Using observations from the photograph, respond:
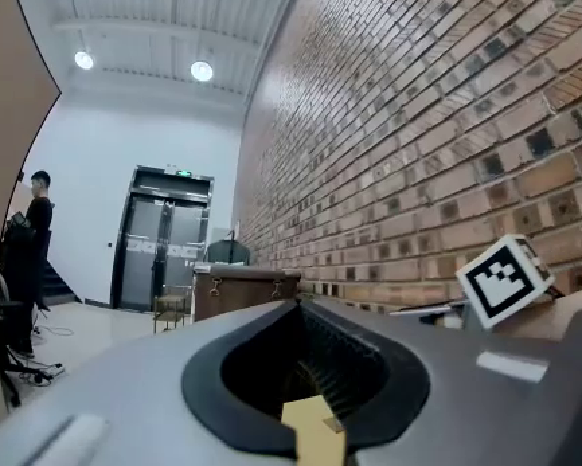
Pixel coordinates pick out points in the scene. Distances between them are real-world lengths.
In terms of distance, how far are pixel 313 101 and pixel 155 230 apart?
13.914ft

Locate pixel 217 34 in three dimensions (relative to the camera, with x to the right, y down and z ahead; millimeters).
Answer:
(-1681, -4308, 3056)

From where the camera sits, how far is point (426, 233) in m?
0.433

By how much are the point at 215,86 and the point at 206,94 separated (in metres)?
0.362

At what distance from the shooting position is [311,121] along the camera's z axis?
107.3cm

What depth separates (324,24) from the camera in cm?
97.5

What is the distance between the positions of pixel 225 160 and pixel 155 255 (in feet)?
8.989

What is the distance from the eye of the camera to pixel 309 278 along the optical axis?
95.2 cm

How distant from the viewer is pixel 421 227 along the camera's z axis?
0.448 meters

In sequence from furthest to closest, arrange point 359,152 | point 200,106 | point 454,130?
point 200,106
point 359,152
point 454,130

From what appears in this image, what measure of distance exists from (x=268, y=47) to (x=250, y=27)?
0.661 meters

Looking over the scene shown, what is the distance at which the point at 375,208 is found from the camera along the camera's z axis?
0.597 m

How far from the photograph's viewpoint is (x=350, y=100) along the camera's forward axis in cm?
73.0

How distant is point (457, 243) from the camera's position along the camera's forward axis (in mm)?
359

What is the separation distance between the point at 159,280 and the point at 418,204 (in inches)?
183.68

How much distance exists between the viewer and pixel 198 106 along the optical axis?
4495mm

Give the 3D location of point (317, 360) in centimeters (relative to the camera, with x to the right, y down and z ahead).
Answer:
(1.4, 6.8, 9.9)

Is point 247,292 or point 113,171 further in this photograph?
point 113,171

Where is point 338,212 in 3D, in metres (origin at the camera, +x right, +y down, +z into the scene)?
(0.186, -0.078, 0.785)

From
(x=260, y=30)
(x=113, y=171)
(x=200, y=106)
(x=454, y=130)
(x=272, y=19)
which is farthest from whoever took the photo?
(x=200, y=106)

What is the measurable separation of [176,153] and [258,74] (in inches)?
107.50

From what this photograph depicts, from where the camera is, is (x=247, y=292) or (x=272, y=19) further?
(x=272, y=19)

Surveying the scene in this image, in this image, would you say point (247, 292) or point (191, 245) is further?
point (191, 245)
